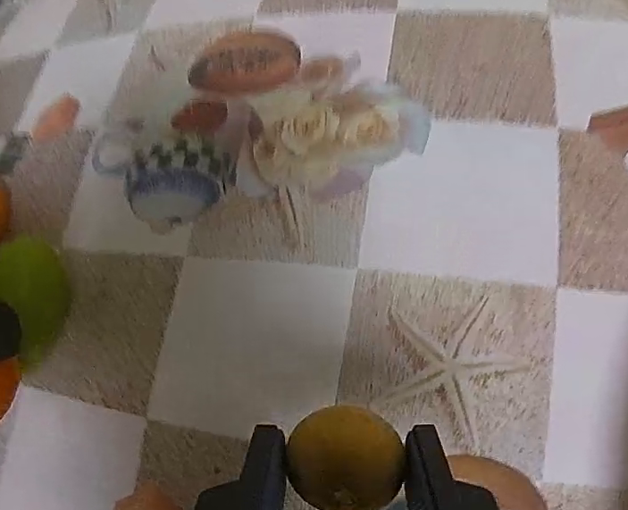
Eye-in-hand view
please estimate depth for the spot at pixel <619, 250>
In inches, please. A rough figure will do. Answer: ~6 in.
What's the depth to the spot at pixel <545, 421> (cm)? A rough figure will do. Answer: ~15 cm.
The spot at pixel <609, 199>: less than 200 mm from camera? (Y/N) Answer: Y.
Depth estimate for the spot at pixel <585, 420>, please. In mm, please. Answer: ~145 mm.
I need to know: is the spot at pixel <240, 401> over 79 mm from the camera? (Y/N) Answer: Y.
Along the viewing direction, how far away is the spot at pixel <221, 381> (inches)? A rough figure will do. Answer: ~7 in.
